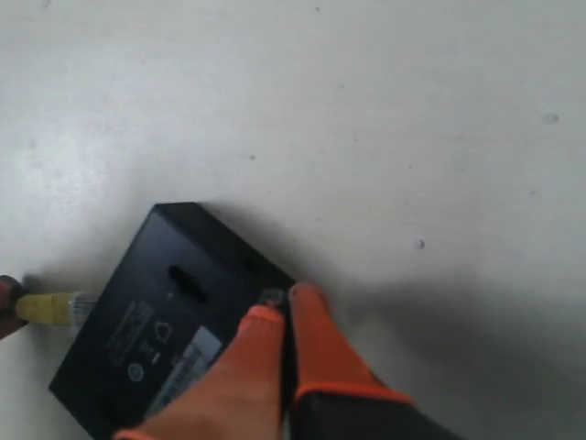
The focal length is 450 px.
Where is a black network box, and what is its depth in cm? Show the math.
Pixel: (169, 309)
Edges: (64, 406), (234, 233)
Size in pixels = sqrt((234 - 64)**2 + (406 - 233)**2) = 243 px
Real size ~ 7.9 cm
Distance from the camera = focal length * real size / size in pixels = 450 * 7.9 / 243 = 14.6 cm
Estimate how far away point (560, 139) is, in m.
0.123
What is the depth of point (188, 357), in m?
0.134
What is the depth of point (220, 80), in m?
0.162
